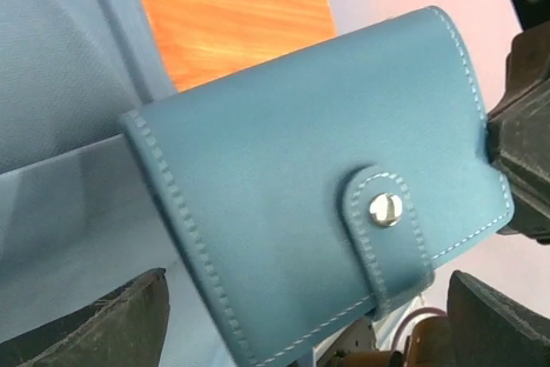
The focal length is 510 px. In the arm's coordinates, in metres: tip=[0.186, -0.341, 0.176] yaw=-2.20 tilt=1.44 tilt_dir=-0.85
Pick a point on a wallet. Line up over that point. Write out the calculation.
Wallet: at (324, 181)
Going straight down, the gripper lands at: (306, 280)
Error right in the picture ~ -0.017 m (as if seen from straight overhead; perspective puts the point's pixel right of the landing spot)
Error up in the picture ~ 0.020 m
Picture right, in the arm's axes = (cos(yaw), sin(yaw)) = (cos(-2.20), sin(-2.20)) = (-0.589, -0.808)
Picture up, in the arm's axes = (-sin(yaw), cos(yaw)) = (0.808, -0.589)
Move = error right * picture right + error up * picture up = -0.017 * (-0.589, -0.808) + 0.020 * (0.808, -0.589) = (0.026, 0.002) m
Target = tip + move = (0.186, -0.341) + (0.026, 0.002) = (0.212, -0.339) m
Distance to move = sqrt(0.026**2 + 0.002**2) = 0.026 m
Lined up before moving (within 0.02 m)? 0.026 >= 0.02, so no
